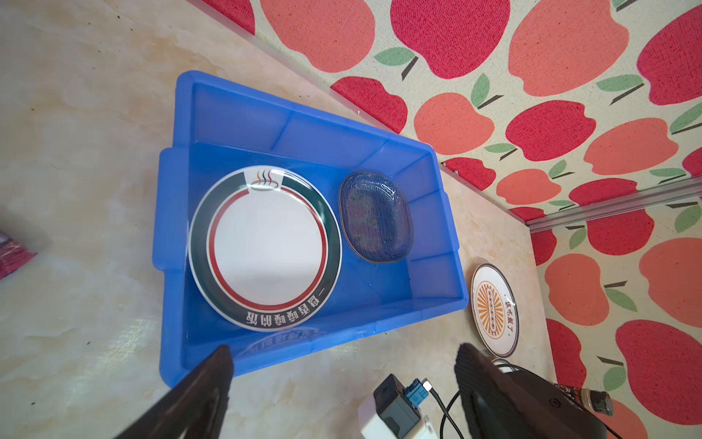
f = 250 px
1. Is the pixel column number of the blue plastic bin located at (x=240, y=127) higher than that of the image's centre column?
no
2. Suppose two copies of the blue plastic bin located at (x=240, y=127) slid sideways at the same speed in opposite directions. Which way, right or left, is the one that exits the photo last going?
right
